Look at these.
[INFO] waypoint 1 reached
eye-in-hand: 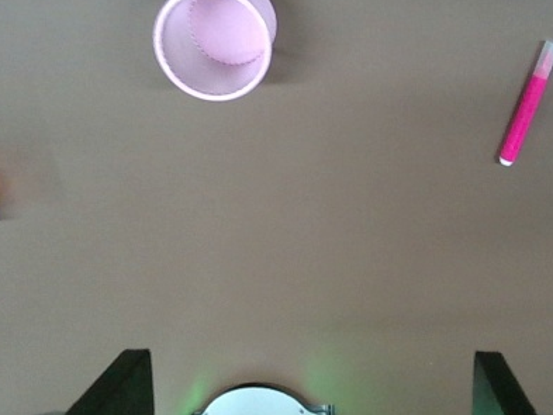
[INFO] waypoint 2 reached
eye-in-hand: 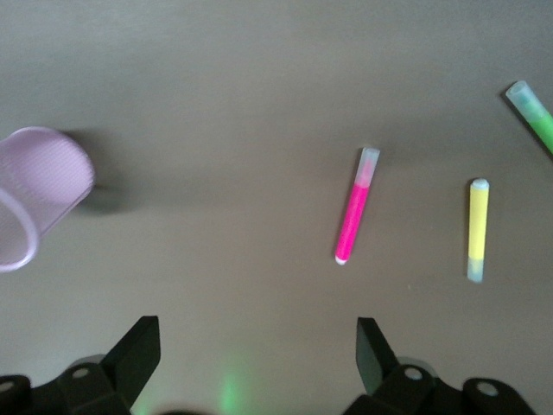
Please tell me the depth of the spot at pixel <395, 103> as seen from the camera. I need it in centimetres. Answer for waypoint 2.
28.7 cm
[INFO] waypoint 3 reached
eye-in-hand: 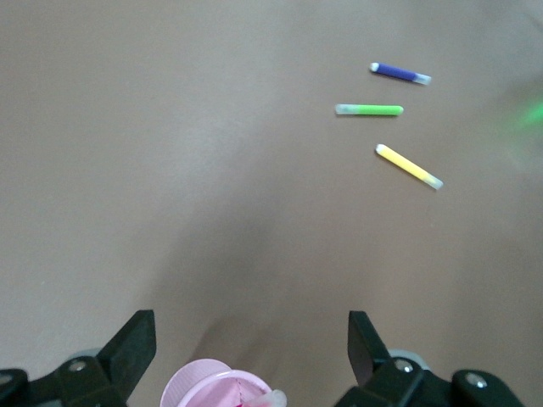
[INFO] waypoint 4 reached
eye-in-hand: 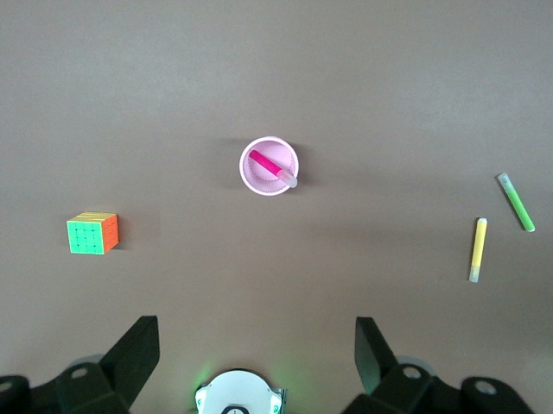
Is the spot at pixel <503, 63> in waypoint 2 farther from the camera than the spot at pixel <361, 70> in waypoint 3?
no
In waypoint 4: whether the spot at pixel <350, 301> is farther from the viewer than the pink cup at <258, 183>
yes
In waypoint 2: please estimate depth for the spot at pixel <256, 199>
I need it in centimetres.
34.0 cm
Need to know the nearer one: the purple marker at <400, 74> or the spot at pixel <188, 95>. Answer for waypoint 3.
the spot at pixel <188, 95>
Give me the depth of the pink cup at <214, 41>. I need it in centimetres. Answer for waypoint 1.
51.5 cm
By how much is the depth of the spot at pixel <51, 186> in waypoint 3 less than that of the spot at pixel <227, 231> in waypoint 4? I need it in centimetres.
31.0 cm
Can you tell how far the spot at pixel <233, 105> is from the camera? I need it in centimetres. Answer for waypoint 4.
58.1 cm
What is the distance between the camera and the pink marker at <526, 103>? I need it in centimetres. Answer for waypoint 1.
51.7 cm
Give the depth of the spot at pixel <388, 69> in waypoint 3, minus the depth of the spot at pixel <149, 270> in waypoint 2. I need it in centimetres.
18.0 cm
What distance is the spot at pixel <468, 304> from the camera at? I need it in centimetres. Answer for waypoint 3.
50.0 cm
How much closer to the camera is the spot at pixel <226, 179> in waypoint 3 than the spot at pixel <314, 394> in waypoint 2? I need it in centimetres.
12.3 cm
